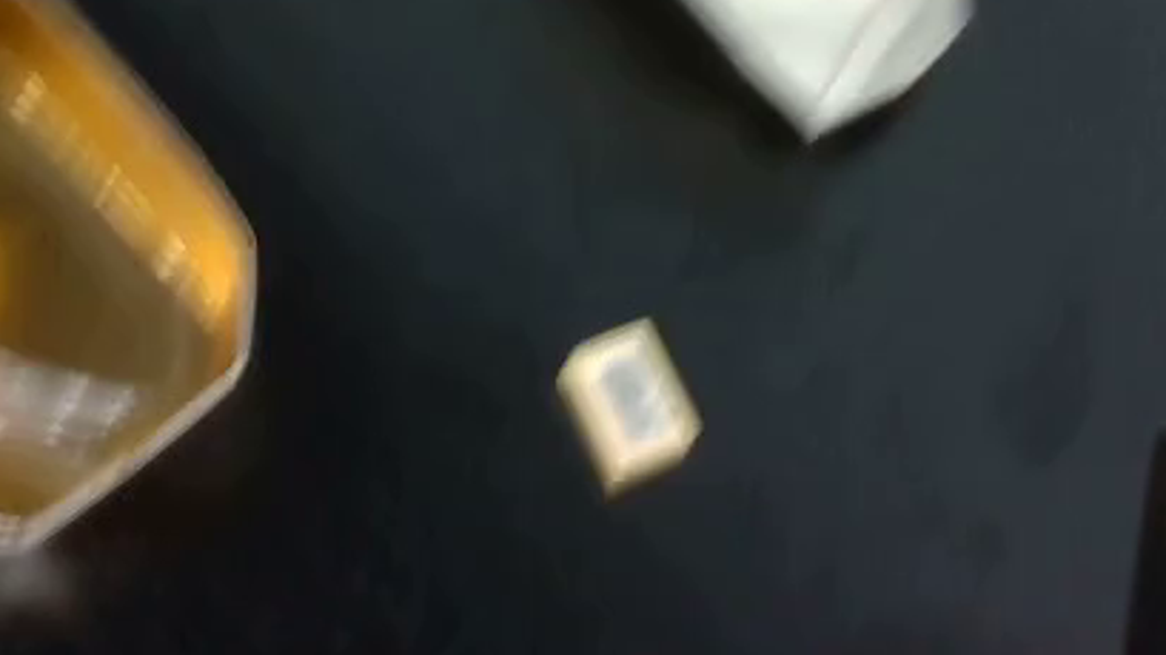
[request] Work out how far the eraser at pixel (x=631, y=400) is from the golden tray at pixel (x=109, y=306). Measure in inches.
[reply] 5.3 inches.
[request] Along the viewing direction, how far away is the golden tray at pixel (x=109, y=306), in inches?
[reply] 17.0 inches.
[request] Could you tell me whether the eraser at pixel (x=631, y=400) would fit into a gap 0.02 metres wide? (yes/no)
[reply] No.
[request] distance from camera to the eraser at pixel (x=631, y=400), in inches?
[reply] 17.9 inches.
